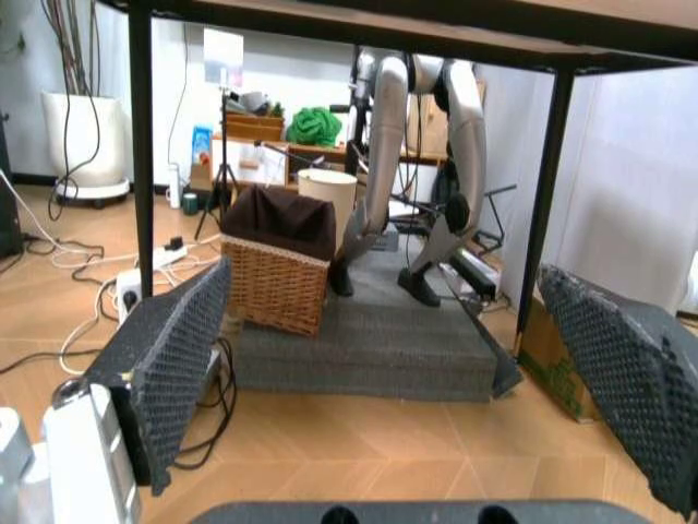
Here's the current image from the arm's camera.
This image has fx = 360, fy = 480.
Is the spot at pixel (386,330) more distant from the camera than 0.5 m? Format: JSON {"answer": true}
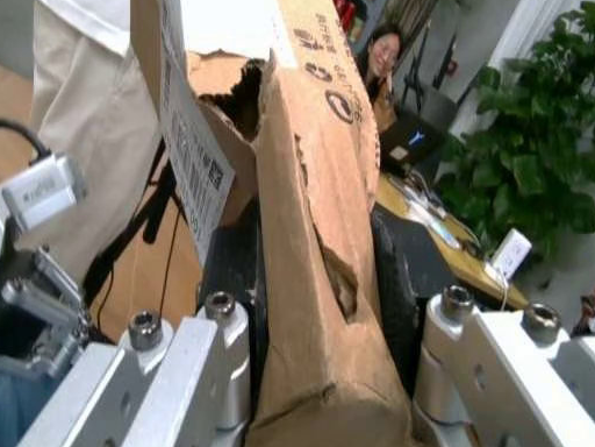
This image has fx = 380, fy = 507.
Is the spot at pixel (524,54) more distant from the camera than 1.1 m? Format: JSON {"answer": true}
